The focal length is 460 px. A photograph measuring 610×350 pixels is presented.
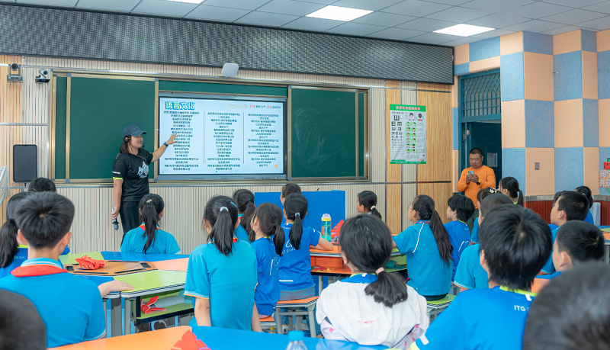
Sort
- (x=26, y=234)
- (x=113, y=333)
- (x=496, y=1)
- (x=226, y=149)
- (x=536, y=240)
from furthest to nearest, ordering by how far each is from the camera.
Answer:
(x=226, y=149) → (x=496, y=1) → (x=113, y=333) → (x=26, y=234) → (x=536, y=240)

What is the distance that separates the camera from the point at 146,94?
576 centimetres

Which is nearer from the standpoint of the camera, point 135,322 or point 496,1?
point 135,322

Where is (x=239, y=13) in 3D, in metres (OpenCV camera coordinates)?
(-0.80, -1.99, 5.66)

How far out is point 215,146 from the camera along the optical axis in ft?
20.2

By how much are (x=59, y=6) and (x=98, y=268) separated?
3.65 m

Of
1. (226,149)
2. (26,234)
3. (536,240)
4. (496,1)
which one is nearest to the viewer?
(536,240)

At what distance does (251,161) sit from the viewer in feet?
21.0

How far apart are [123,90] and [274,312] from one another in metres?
3.72

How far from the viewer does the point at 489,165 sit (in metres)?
7.71

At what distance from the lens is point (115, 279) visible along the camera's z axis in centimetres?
269

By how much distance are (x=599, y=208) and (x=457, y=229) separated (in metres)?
3.97

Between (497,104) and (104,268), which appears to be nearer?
(104,268)

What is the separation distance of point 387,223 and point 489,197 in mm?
4053

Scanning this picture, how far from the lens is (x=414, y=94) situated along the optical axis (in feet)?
24.0

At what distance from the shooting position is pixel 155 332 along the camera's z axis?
1.81 metres

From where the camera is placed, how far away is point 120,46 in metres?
5.53

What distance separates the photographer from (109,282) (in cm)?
244

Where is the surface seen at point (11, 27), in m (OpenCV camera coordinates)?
(-3.23, -1.62, 5.07)

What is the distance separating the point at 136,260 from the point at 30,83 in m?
3.17

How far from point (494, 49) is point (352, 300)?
6254mm

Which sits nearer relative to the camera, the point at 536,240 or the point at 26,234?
the point at 536,240

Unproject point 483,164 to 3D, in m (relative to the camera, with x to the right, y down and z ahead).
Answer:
(2.97, -0.18, 7.65)
